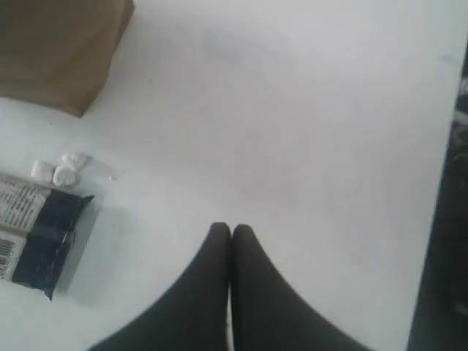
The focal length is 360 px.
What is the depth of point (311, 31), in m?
0.465
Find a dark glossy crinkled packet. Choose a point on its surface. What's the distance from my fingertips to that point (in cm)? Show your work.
Where the fingertips would meet: pixel (231, 256), depth ≈ 12.0 cm
Dark glossy crinkled packet: pixel (39, 215), depth ≈ 31.5 cm
Ahead = object depth - fingertip depth = 31.5 - 12.0 = 19.5 cm
Right of the fingertips ≈ -16.7 cm
Down from the fingertips ≈ 1.6 cm
Distance = √(ahead² + right² + down²) = √(19.5² + (-16.7)² + 1.6²) = 25.7 cm
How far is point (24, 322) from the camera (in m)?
0.328
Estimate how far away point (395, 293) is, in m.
0.429
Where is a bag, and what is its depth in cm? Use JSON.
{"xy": [59, 43], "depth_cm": 26.3}
